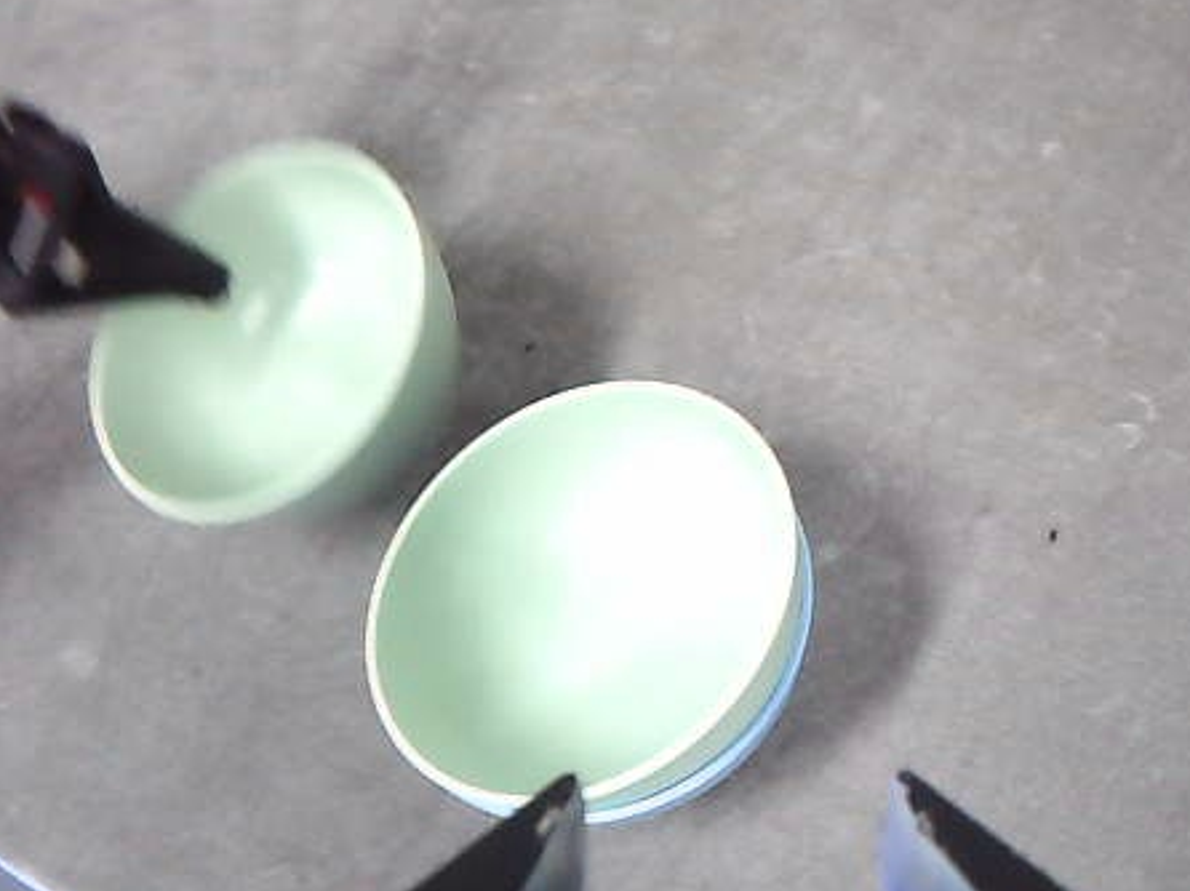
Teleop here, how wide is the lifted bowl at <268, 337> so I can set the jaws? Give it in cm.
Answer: Roughly 12.8 cm.
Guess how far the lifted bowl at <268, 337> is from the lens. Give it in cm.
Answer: Roughly 47.0 cm.
